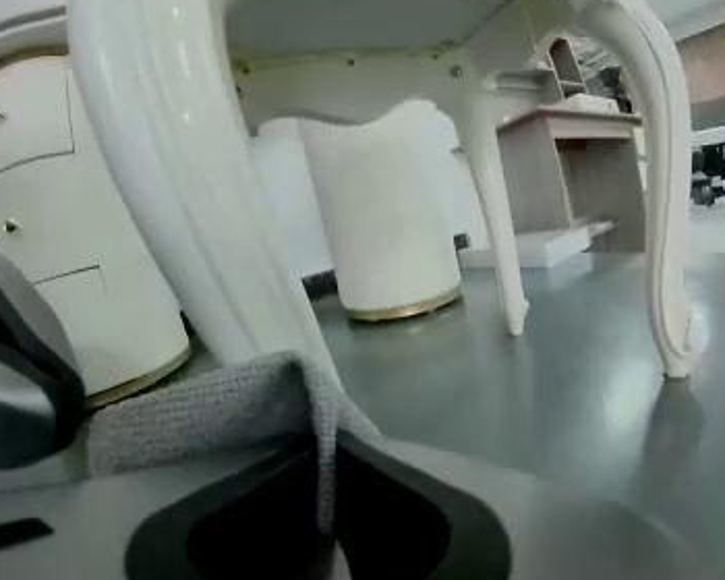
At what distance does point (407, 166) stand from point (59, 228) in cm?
64.9

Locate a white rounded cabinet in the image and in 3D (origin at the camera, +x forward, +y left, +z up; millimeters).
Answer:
[54, 218], at (384, 529, 121)

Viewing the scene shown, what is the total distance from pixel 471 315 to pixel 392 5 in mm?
482

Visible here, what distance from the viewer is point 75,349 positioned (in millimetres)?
412

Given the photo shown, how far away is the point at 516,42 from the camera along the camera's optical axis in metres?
0.265

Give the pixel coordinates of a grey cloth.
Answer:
(201, 409)

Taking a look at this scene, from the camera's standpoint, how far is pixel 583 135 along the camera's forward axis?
0.916 meters

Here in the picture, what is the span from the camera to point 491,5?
24.5 cm

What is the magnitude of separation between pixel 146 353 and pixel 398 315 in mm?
505

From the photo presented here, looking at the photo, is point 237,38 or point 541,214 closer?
point 237,38

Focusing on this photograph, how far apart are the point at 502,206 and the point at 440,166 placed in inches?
34.43

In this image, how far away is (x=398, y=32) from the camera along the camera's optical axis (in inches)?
10.73

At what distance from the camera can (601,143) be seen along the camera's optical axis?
3.860 feet

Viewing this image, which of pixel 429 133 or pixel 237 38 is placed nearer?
pixel 237 38

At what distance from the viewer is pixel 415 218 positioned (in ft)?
1.945

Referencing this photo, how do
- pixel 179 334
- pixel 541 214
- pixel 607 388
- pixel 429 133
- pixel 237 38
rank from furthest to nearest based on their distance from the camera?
pixel 429 133 > pixel 541 214 > pixel 179 334 > pixel 607 388 > pixel 237 38

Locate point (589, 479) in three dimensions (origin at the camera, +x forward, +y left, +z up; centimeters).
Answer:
(17.4, -15.7, -12.8)

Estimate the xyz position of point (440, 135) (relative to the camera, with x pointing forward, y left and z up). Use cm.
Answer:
(116.1, -32.0, 61.0)

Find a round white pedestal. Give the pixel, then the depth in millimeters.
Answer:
(384, 226), 594 millimeters

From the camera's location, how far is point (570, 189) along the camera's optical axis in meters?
1.368
